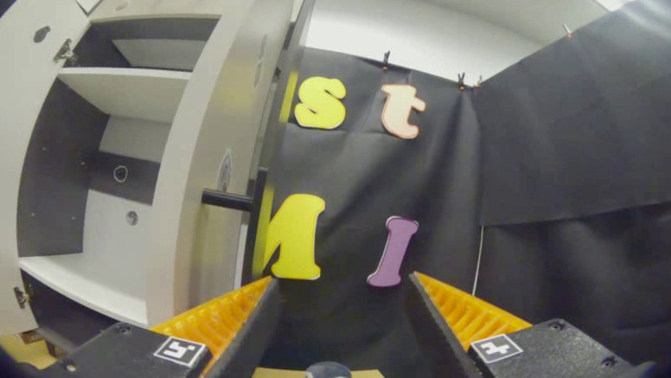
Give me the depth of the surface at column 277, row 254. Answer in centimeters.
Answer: Roughly 85.4 cm from the viewpoint.
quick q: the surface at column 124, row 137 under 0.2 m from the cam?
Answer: No
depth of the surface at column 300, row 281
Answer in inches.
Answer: About 34.2 in.
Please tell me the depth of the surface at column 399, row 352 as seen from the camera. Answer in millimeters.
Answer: Somewhere near 871 mm.
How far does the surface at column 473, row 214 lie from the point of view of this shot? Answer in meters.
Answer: Roughly 0.896 m from the viewpoint.
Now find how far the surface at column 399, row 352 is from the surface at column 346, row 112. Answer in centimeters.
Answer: Estimated: 105.3 cm.
